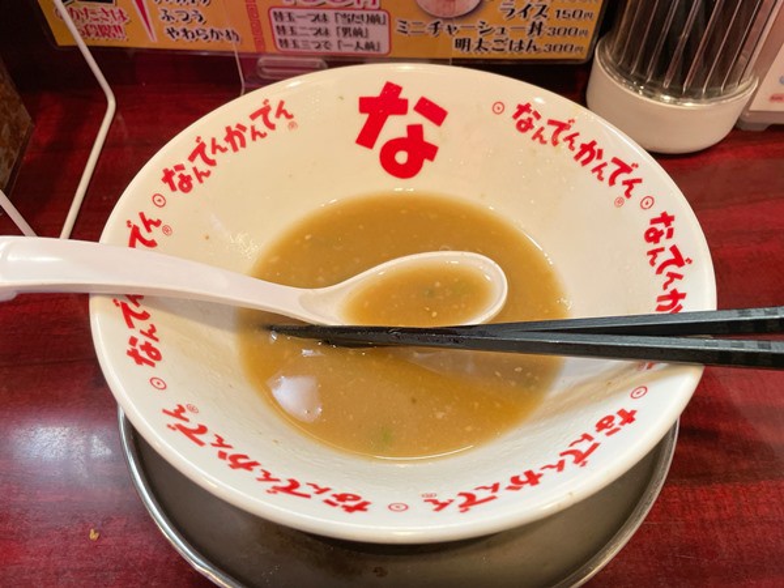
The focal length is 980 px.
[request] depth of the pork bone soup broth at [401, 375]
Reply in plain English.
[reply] Seen from the camera, the pork bone soup broth at [401, 375] lies at a depth of 352 mm.
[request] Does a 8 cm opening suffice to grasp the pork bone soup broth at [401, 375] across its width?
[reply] No
